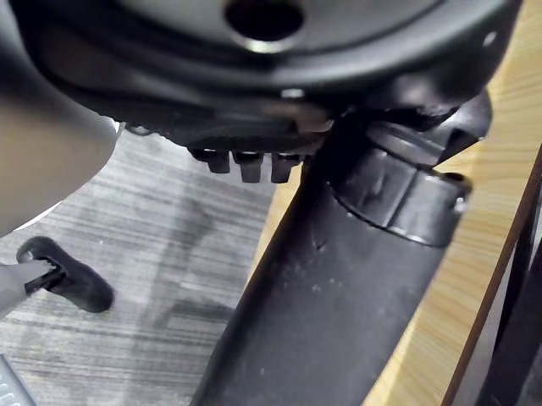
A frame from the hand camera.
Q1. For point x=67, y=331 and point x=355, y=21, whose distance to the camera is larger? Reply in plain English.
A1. Point x=67, y=331, it's more distant.

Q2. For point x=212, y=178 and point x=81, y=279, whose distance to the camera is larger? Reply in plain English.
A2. Point x=212, y=178, it's more distant.

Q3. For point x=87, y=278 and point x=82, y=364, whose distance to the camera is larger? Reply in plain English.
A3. Point x=82, y=364, it's more distant.

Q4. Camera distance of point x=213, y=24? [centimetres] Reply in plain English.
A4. 4 centimetres, roughly.

